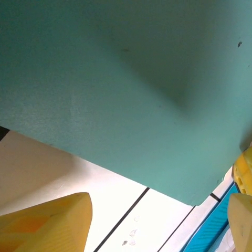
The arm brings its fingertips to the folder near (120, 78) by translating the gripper 1.7 cm to the left, 5.1 cm up and 1.9 cm forward.
